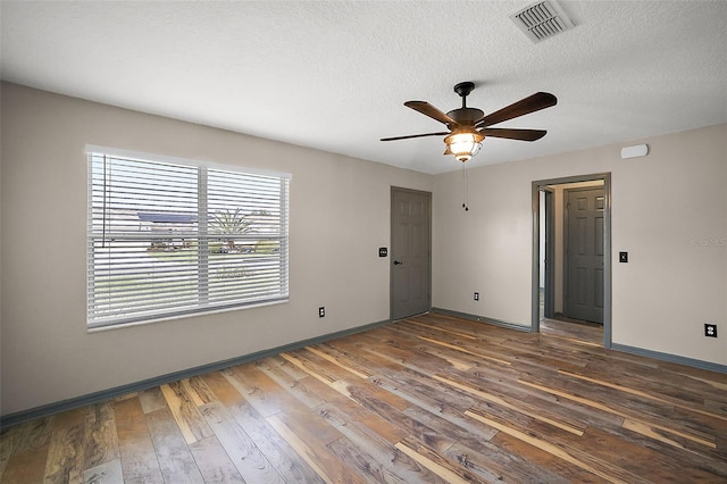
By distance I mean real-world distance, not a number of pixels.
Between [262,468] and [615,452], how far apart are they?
2.17m

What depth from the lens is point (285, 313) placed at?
151 inches

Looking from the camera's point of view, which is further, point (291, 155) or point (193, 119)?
point (291, 155)

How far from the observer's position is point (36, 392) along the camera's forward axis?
244 centimetres

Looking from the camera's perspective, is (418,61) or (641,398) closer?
(418,61)

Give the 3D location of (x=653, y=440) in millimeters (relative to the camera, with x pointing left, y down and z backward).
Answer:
(-1925, 1314, -2143)

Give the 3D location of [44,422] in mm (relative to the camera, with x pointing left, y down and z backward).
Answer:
(2350, 1328, -2383)

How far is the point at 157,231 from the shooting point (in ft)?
9.78

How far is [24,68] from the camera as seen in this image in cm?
214

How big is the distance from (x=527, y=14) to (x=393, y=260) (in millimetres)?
3753

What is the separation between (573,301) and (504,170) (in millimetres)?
2499

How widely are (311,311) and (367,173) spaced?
2109mm

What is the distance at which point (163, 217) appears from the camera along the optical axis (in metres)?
3.01

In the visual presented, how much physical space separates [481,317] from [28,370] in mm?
5130

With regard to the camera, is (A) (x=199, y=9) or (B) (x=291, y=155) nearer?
(A) (x=199, y=9)

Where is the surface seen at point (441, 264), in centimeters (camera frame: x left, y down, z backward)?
(-136, 39, -565)

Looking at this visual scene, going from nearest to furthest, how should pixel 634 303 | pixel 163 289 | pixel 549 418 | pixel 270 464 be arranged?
pixel 270 464, pixel 549 418, pixel 163 289, pixel 634 303

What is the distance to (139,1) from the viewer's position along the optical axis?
1.57 meters

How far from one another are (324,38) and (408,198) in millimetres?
3643

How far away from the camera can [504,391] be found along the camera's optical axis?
283 cm

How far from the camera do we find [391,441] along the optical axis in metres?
2.15

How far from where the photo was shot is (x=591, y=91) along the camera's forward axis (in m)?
2.49

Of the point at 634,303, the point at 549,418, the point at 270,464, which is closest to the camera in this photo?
the point at 270,464
